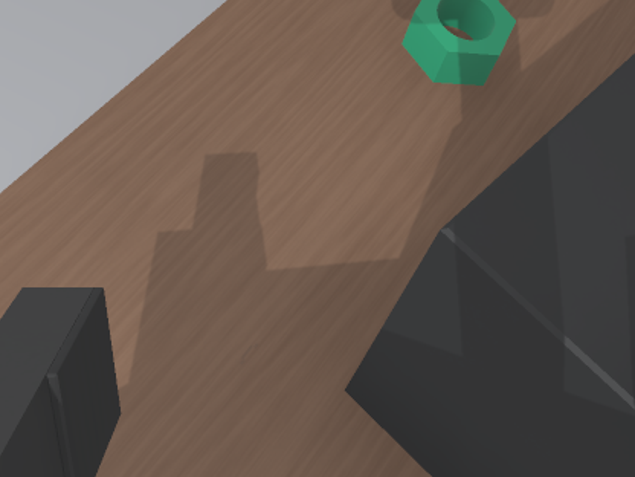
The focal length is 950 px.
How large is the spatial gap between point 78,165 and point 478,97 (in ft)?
0.35

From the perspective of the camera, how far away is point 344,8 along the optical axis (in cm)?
26.4

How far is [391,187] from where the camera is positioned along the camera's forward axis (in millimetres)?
238

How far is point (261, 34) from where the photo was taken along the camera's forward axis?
10.00 inches

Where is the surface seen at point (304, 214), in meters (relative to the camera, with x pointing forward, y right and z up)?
(0.229, -0.003, 0.006)

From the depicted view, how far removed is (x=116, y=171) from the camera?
0.741 feet

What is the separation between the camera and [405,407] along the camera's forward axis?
0.19 metres

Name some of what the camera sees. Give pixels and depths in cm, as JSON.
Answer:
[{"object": "nut", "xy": [466, 17], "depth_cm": 26.4}, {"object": "box", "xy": [626, 210], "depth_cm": 15.4}]

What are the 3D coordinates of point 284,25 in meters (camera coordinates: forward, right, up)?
(0.257, -0.009, 0.058)

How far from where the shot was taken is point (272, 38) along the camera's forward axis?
0.25m

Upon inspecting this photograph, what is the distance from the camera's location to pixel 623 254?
150 mm

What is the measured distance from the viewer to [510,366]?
0.15m
